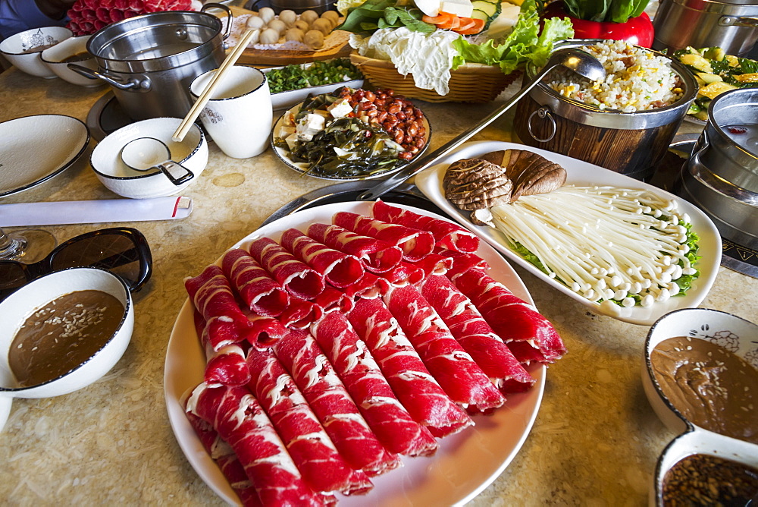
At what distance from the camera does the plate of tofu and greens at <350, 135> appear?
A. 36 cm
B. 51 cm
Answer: B.
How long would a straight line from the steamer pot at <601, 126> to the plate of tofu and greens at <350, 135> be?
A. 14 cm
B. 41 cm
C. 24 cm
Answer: C.
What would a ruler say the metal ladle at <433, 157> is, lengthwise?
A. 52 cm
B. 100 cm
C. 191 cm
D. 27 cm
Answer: D.
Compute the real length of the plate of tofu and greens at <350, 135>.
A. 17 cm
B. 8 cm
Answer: A.
